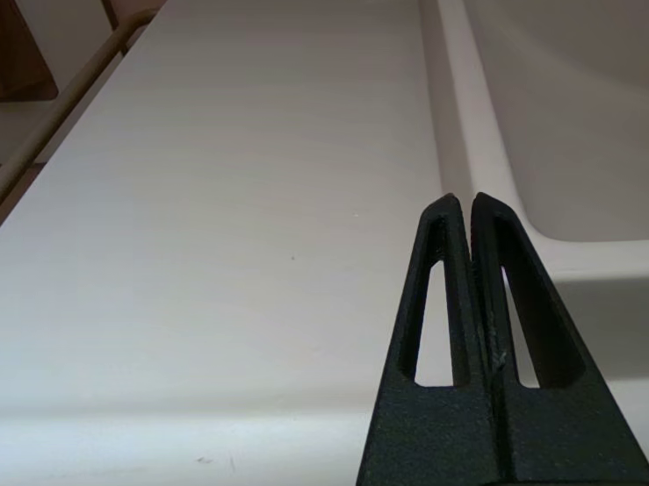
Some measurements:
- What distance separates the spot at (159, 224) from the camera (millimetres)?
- 293 mm
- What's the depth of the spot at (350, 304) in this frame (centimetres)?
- 24.0 cm
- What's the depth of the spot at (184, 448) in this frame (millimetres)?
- 198 mm
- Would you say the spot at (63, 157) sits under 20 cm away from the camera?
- no
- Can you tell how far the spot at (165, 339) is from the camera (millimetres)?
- 239 mm
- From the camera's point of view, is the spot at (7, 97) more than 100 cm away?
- no
